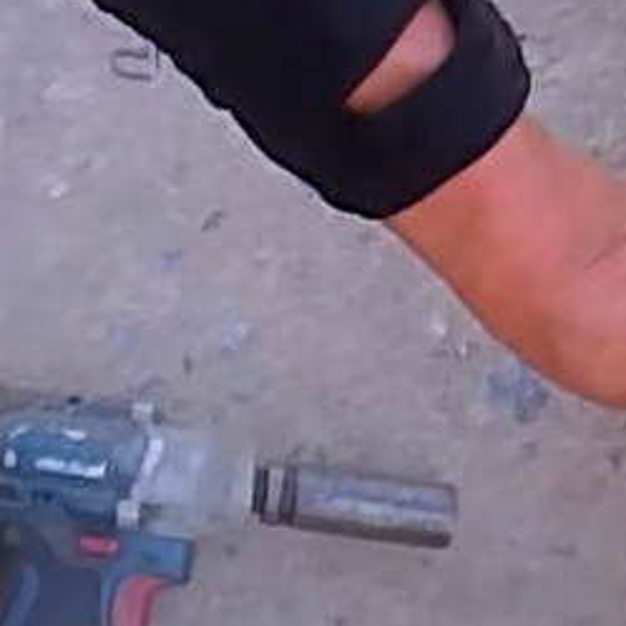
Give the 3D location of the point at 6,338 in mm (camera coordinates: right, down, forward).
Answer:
(-133, 11, 631)

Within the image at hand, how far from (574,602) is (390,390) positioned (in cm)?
11.8

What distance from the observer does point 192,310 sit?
25.12 inches

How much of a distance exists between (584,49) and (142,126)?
0.681ft

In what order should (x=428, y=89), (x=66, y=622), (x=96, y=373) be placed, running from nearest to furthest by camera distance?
(x=428, y=89) → (x=66, y=622) → (x=96, y=373)

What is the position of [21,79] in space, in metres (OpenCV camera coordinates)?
(-0.130, -0.103, 0.660)

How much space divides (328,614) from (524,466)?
105 mm

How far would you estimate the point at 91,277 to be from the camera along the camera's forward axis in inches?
25.19

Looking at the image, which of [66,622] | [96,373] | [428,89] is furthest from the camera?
[96,373]

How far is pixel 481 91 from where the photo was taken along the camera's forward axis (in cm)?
36.6

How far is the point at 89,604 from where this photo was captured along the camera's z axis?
0.55 meters

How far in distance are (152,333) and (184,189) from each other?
6.6cm

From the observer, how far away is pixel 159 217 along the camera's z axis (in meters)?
0.65

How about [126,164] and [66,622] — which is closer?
[66,622]

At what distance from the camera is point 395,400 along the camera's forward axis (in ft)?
2.07

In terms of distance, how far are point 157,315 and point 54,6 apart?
151 millimetres

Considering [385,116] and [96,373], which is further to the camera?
[96,373]

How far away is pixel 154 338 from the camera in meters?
0.63

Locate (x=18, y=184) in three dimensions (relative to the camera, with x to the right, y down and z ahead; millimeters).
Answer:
(-131, -57, 656)

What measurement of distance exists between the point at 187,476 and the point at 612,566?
18.6 centimetres

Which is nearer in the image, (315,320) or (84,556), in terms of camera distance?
(84,556)

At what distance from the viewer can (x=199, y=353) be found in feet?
2.07

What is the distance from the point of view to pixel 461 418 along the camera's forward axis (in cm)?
62.8
